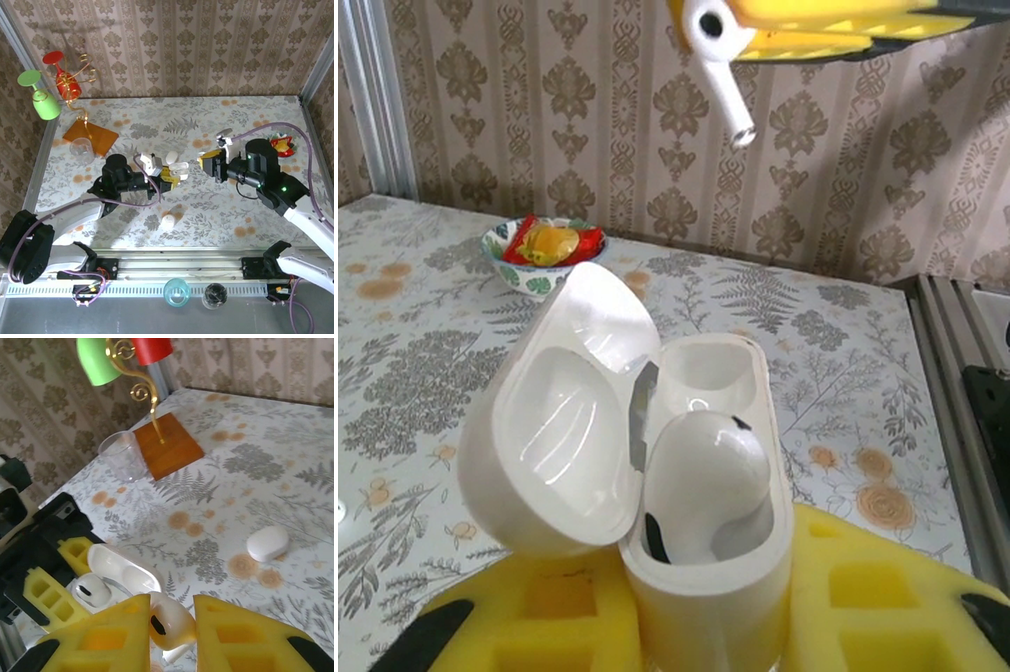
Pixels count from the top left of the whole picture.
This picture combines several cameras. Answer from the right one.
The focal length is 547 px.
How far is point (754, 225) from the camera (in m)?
0.709
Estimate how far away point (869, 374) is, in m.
0.502
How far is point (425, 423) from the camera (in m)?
0.390
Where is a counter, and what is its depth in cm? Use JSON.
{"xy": [396, 364], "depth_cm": 44.0}
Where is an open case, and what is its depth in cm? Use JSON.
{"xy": [709, 595], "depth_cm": 5.6}
